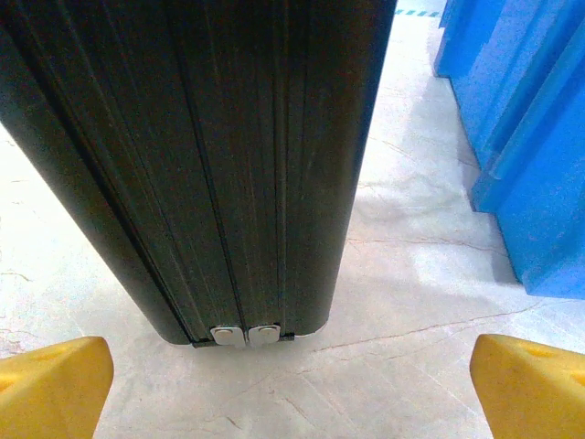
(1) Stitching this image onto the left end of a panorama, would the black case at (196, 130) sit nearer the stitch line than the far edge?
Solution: no
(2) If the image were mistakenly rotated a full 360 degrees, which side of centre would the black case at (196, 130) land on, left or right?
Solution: left
